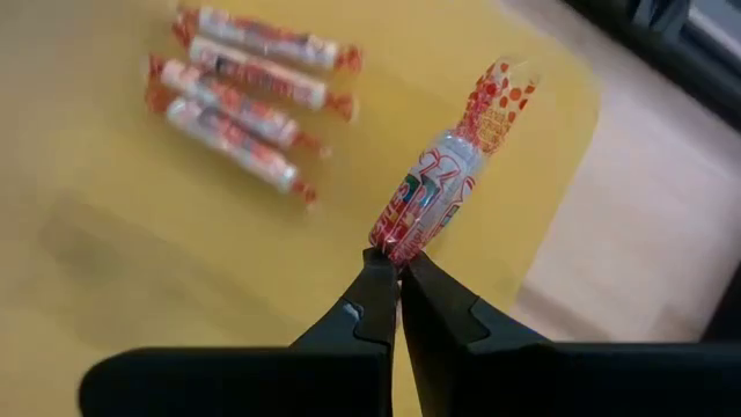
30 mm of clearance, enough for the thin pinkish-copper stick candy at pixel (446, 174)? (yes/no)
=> yes
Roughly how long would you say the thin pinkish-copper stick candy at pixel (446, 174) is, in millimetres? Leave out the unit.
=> 62
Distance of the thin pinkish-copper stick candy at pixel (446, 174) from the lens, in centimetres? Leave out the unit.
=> 9.9
